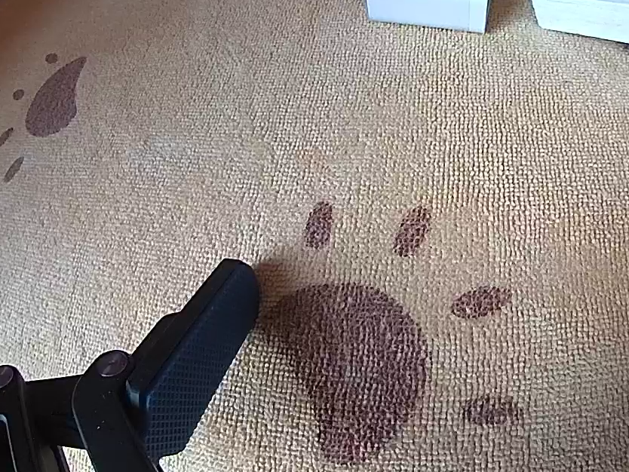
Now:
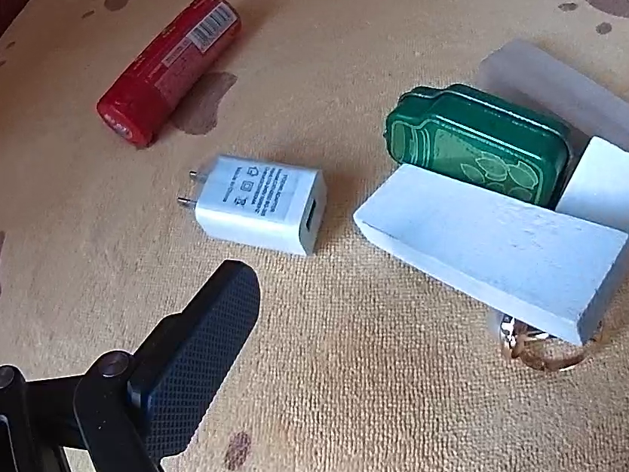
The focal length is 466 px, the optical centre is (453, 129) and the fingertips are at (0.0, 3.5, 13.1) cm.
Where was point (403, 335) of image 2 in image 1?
[591, 102]
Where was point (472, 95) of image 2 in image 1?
out of view
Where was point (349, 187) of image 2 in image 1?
out of view
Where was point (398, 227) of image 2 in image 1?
out of view
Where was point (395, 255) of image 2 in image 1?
[574, 32]
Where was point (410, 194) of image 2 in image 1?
out of view
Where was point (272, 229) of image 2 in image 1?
out of view
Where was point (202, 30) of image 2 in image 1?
out of view
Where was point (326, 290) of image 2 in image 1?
[506, 62]
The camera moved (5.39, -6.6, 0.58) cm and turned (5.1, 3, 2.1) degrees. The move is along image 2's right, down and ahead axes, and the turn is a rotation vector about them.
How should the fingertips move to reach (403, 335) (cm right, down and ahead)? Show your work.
In image 1: (591, 102)
Lens distortion: too large to triangulate
Depth ≈ 14.4 cm
Right of the camera ≈ -1.7 cm
Down from the camera ≈ 6.9 cm
From the fingertips = (right, down, depth) - fingertips = (-1.7, 6.9, 14.4) - (0.0, 3.5, 13.1) = (-1.7, 3.4, 1.3) cm
Between the fingers? no
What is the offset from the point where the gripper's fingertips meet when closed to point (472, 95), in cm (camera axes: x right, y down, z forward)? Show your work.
In image 1: out of view, so can't triangulate
Depth ≈ 16.2 cm
Right of the camera = (x - centre x) × depth / focal length = (472 - 453) × 16.2 / 466 = 0.7 cm
Down from the camera = (y - centre y) × depth / focal length = (95 - 129) × 16.2 / 466 = -1.2 cm
From the fingertips = (right, down, depth) - fingertips = (0.7, -1.2, 16.2) - (0.0, 3.5, 13.1) = (0.7, -4.7, 3.1) cm
Between the fingers? no
